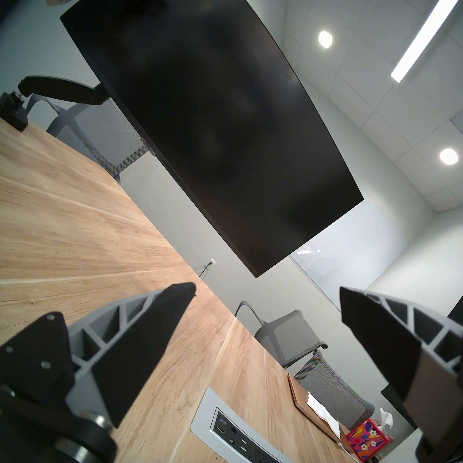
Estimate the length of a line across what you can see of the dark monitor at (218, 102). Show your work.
Real size ≈ 28.3 cm
Edge pixels: (152, 149), (284, 57)
Size in the image = sqrt((284 - 152)^2 + (149 - 57)^2) = 161 px
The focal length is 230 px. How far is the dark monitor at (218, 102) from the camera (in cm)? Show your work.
Distance from the camera = focal length * real size / size in the image = 230 * 28.3 / 161 = 40.4 cm
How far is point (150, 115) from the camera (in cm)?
38.6
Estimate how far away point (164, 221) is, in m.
2.688
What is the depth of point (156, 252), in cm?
67.4
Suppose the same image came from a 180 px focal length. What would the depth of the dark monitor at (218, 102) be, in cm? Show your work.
Distance from the camera = focal length * real size / size in the image = 180 * 28.3 / 161 = 31.6 cm
